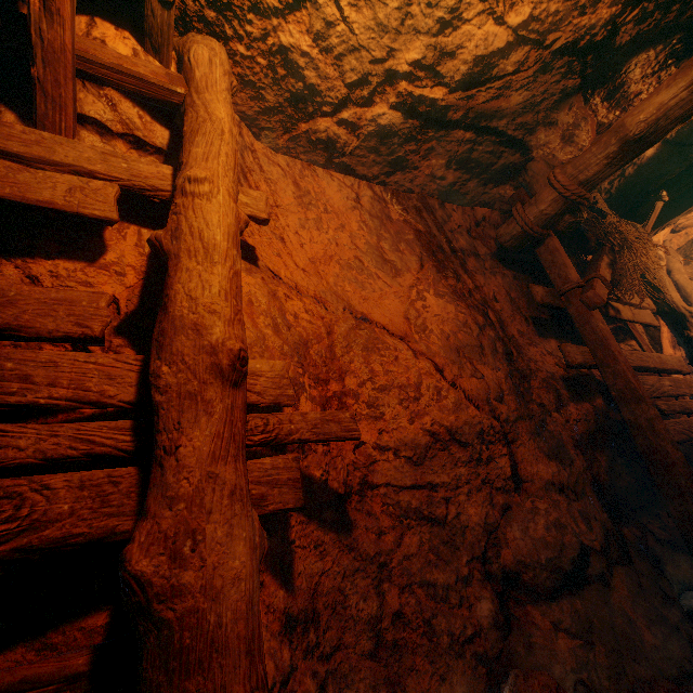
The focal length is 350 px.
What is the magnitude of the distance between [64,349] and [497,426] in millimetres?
2997

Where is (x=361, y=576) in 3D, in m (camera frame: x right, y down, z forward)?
(0.09, 1.36, 2.05)

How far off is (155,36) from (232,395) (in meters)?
2.36

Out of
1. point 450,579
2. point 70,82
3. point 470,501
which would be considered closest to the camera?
point 70,82

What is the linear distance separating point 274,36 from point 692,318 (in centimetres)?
599

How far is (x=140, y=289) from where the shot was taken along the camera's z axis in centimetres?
197

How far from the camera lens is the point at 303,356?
238 cm

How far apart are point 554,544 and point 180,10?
4.68 m

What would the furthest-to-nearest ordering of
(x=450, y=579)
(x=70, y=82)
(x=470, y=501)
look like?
(x=470, y=501)
(x=450, y=579)
(x=70, y=82)

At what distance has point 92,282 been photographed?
73.9 inches

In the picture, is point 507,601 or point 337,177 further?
point 337,177

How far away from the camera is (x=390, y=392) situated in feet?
8.66

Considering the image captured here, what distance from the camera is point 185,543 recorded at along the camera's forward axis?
3.56 ft

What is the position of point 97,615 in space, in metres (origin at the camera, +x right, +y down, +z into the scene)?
(-0.91, 0.99, 1.27)

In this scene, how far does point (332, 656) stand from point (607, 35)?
4.76 metres

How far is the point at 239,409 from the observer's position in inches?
56.3

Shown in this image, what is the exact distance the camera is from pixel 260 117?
121 inches

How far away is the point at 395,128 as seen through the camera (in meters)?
3.39

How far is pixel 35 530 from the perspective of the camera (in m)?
1.15

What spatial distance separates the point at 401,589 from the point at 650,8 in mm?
4619

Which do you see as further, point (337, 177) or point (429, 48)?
point (337, 177)

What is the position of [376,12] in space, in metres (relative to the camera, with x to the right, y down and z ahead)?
(0.22, -2.46, 2.56)

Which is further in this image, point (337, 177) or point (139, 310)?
point (337, 177)
